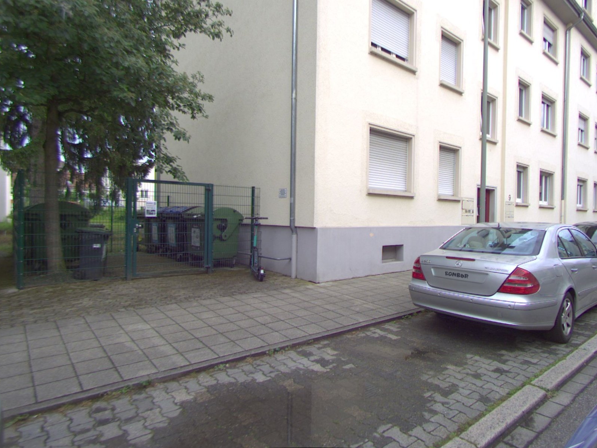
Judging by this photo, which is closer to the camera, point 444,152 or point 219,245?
point 219,245

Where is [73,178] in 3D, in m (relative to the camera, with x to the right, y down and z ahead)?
(-11.60, -2.26, 19.59)

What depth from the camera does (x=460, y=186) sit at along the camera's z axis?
35.7 feet

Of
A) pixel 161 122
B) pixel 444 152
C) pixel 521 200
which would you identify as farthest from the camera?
pixel 521 200

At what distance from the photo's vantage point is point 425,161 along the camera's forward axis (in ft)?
31.9

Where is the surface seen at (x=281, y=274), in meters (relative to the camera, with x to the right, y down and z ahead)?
(-0.35, 1.07, 8.15)

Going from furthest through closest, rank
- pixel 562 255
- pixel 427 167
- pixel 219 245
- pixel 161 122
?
pixel 427 167, pixel 219 245, pixel 161 122, pixel 562 255

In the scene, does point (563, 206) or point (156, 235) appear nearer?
point (156, 235)

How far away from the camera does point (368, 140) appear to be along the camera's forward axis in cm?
826

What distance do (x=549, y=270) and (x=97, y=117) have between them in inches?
300

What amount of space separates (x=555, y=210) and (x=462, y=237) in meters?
13.5

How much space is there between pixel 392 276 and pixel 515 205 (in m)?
7.87

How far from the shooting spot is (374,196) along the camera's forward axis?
8.50 metres

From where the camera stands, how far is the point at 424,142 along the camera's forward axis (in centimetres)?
965

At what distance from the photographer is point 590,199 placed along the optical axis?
18.4m

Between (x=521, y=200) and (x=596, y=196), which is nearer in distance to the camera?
(x=521, y=200)

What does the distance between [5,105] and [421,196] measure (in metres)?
9.50

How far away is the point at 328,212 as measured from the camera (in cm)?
760

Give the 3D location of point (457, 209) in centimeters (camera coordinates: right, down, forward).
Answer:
(471, -41, 1076)

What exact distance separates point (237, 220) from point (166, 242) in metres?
2.73

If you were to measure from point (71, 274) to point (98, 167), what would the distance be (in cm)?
1247

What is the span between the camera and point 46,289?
242 inches

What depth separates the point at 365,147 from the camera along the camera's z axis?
27.1 feet
